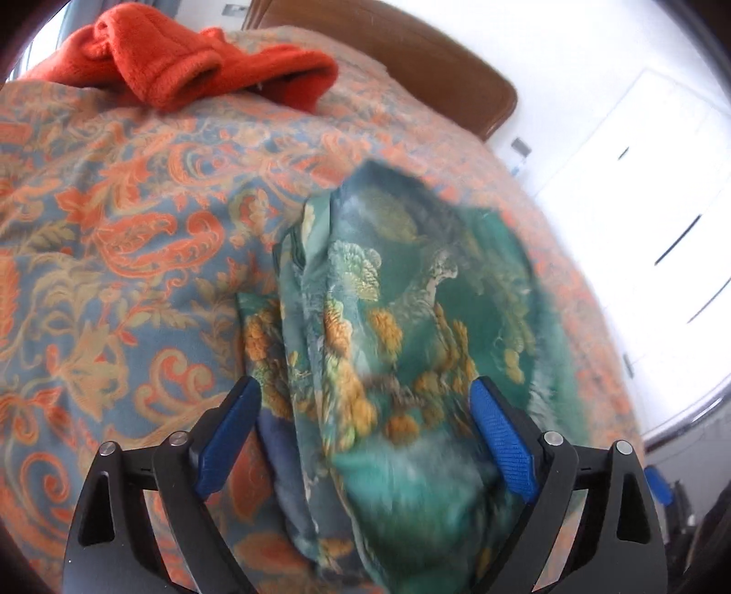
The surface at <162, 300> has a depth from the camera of 0.141 meters.
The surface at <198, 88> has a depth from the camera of 0.247 meters.
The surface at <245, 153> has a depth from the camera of 0.254 meters.
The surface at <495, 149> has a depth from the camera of 1.676 meters.
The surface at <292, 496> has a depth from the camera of 0.113 meters.
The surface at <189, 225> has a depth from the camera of 0.175 meters.
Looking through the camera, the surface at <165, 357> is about 0.125 meters away.
